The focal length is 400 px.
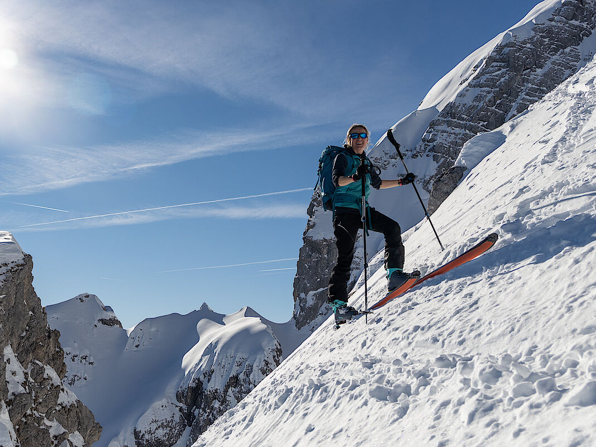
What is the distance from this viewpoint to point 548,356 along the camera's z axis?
8.09 feet

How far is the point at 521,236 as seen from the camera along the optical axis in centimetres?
447

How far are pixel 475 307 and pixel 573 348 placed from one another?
1.30 m

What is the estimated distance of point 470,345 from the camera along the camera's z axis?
124 inches

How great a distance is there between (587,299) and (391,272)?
317 centimetres

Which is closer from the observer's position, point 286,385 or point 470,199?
point 286,385

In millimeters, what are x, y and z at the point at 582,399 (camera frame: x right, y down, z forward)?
(1429, 884, 1958)

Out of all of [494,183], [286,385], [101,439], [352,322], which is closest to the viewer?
[286,385]

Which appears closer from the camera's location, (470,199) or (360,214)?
(360,214)

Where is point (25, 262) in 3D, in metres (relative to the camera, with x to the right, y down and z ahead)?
(-15.48, 2.24, 23.35)

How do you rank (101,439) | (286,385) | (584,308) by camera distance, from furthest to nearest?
(101,439)
(286,385)
(584,308)

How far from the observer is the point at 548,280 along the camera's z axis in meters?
3.30

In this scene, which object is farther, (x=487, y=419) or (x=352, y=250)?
(x=352, y=250)

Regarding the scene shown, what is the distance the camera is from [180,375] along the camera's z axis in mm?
75136

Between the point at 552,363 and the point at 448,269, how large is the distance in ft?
8.97

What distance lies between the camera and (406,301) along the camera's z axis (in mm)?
4974

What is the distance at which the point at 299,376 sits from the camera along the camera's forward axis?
194 inches

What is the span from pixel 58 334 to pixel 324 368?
30.5 metres

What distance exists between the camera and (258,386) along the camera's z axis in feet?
21.1

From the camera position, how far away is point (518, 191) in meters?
5.98

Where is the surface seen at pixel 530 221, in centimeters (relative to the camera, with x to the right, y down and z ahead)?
(276, -2, 465)

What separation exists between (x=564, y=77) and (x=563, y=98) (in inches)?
3154

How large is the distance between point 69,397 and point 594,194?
29263 mm
